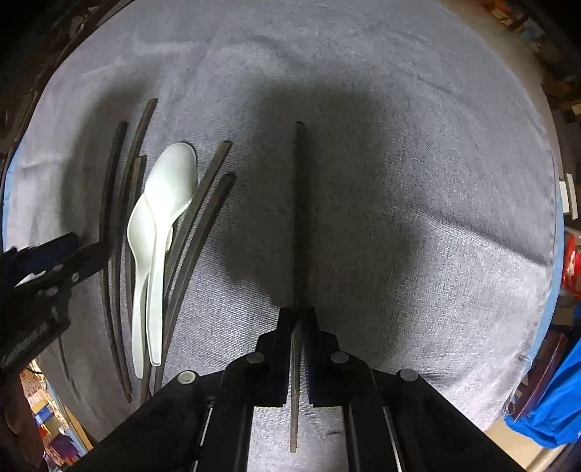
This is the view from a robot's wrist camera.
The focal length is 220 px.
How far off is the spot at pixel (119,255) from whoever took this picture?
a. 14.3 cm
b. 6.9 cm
a.
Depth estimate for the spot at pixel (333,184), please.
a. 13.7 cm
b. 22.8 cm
a.
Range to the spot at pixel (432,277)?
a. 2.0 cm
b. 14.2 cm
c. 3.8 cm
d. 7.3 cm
b.
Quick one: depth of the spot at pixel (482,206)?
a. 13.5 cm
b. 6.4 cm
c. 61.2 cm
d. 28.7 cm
a.
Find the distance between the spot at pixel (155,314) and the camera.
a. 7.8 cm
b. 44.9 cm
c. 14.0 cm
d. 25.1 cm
c.
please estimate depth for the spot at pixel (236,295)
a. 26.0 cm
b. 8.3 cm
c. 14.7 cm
c.
